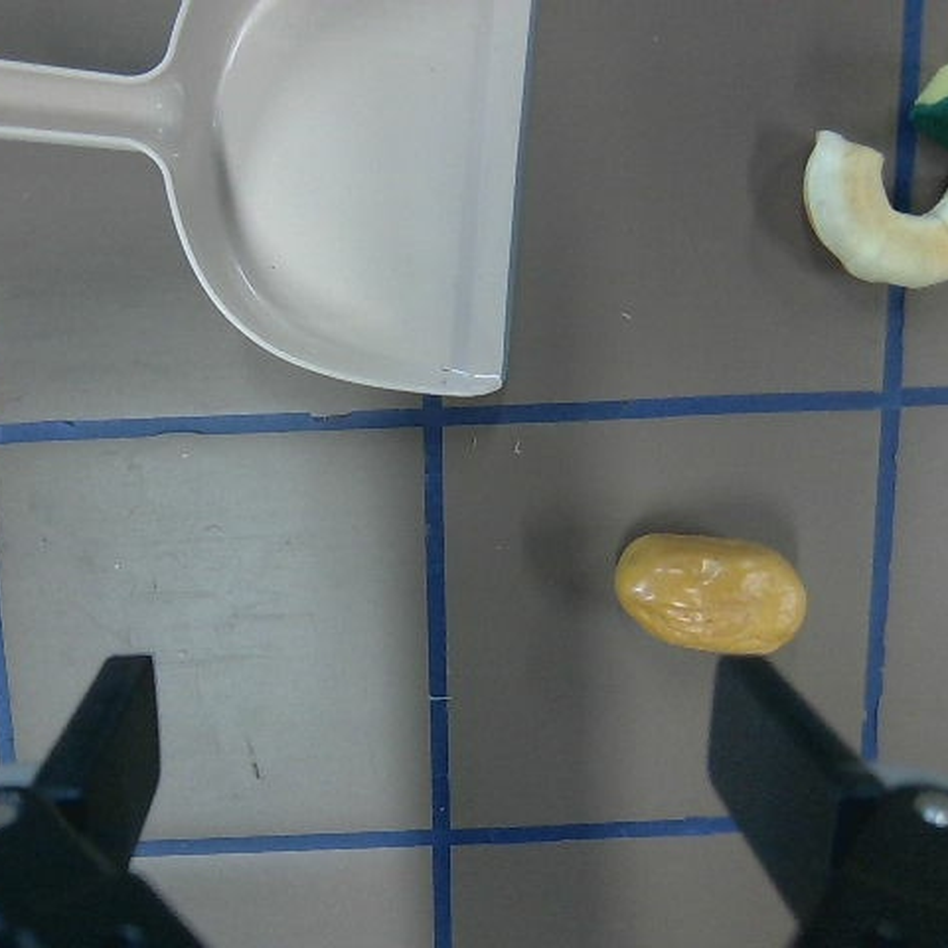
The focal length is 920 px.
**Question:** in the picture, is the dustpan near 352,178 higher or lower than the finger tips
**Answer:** higher

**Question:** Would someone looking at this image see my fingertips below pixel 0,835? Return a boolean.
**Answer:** false

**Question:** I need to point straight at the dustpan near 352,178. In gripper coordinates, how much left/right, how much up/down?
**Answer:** left 2.6 cm, up 11.8 cm

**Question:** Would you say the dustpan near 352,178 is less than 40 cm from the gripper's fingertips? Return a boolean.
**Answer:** true

